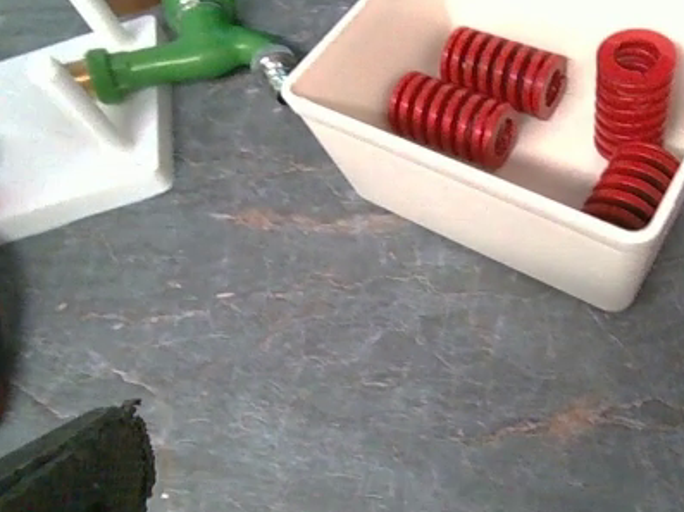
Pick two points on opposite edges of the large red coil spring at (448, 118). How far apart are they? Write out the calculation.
Actual span ≈ 5.6 cm
Edge pixels: (392, 97), (515, 143)
Span in the image = √((515 − 392)² + (143 − 97)²) = 131 px
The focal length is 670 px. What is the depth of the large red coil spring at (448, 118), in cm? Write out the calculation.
Distance from the camera = focal length × actual span ÷ span in the image = 670 × 5.6 ÷ 131 = 28.6 cm
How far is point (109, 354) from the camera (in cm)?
27.9
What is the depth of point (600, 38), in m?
0.28
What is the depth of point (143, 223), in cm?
31.4
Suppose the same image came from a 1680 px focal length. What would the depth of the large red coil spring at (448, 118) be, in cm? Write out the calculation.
Distance from the camera = focal length × actual span ÷ span in the image = 1680 × 5.6 ÷ 131 = 71.8 cm
